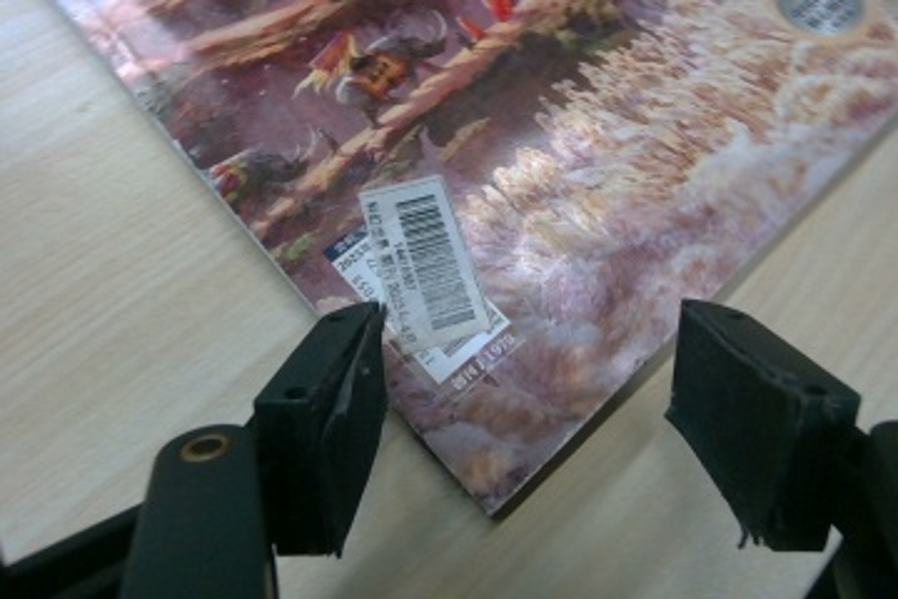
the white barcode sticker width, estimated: 22 mm.
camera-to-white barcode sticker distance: 127 mm.
